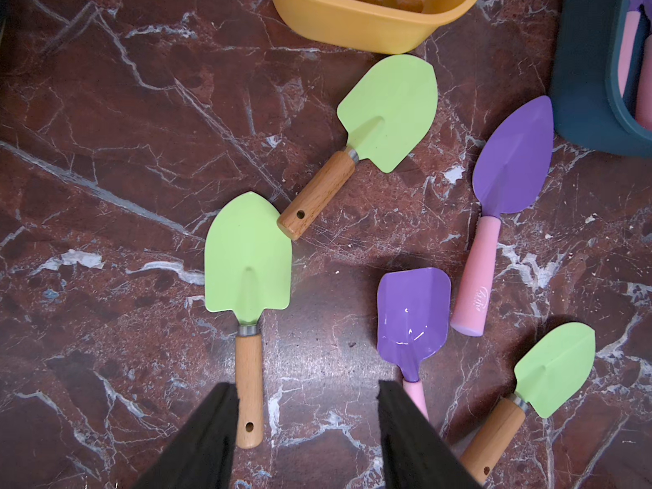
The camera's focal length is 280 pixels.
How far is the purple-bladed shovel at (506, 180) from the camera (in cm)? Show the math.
Actual size ≈ 20.5 cm
Endpoints: (451, 315), (541, 96)
Apparent size = sqrt((541 - 451)^2 + (315 - 96)^2) = 237 px
Depth = focal length * actual size / apparent size = 280 * 20.5 / 237 = 24.2 cm
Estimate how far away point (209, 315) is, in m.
0.247
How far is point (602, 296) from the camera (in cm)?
29.7
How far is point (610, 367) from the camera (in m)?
0.303
